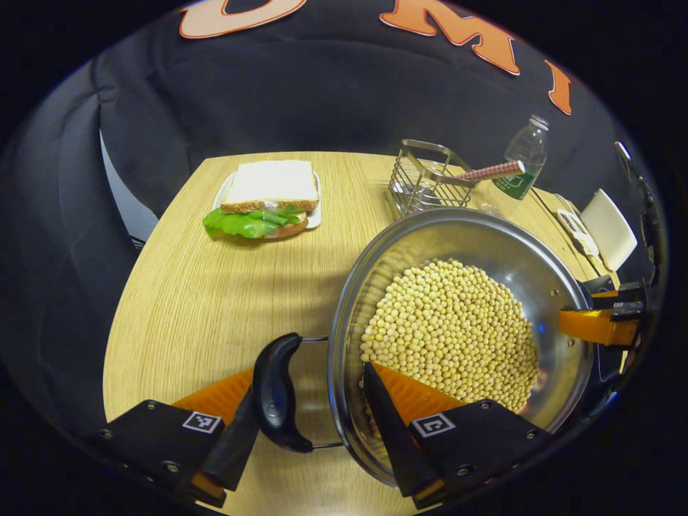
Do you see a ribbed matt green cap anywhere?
No.

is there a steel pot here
Yes.

